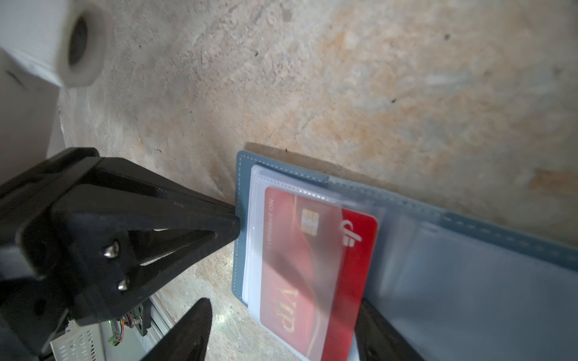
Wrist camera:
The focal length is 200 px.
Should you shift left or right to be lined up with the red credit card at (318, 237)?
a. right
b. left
a.
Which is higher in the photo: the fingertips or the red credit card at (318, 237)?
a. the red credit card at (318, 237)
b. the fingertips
a.
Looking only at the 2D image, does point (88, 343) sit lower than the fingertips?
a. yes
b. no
a.
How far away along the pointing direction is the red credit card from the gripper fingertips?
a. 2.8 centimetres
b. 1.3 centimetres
b.
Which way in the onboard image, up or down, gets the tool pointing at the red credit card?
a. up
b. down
a.
